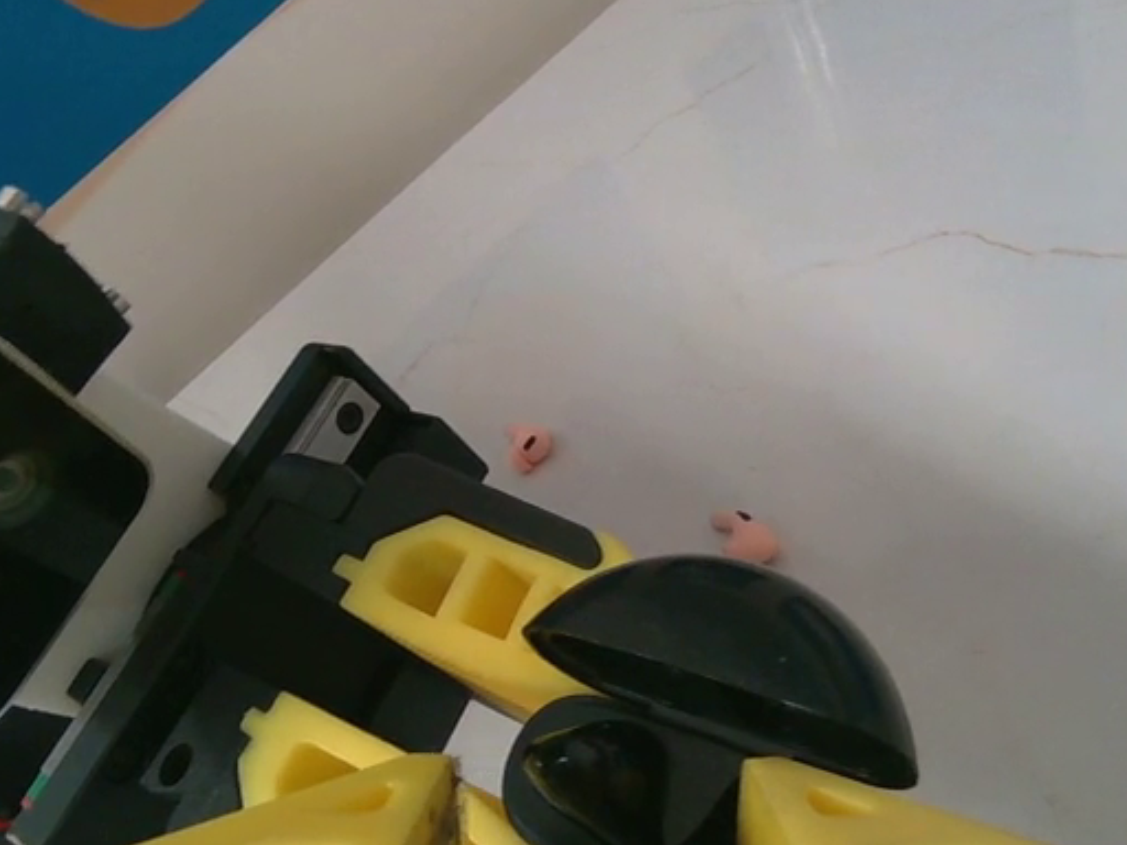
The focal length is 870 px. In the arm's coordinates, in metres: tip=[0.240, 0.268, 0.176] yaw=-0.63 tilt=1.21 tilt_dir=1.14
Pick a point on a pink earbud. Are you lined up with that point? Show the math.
Pink earbud: at (751, 542)
Where the gripper would land if lowered vertically: (613, 807)
Offset right in the picture: about -0.019 m (as if seen from straight overhead; perspective puts the point's pixel right of the landing spot)
Offset up in the picture: about 0.141 m
Picture right, in the arm's axes = (cos(yaw), sin(yaw)) = (cos(-0.63), sin(-0.63)) = (0.808, -0.589)
Picture up, in the arm's axes = (-sin(yaw), cos(yaw)) = (0.589, 0.808)
Move = offset right * picture right + offset up * picture up = -0.019 * (0.808, -0.589) + 0.141 * (0.589, 0.808) = (0.068, 0.125) m
New position = tip + move = (0.240, 0.268) + (0.068, 0.125) = (0.308, 0.393) m
Length of the move = sqrt(0.068^2 + 0.125^2) = 0.142 m
Lined up (within 0.02 m)? 0.142 >= 0.02, so no
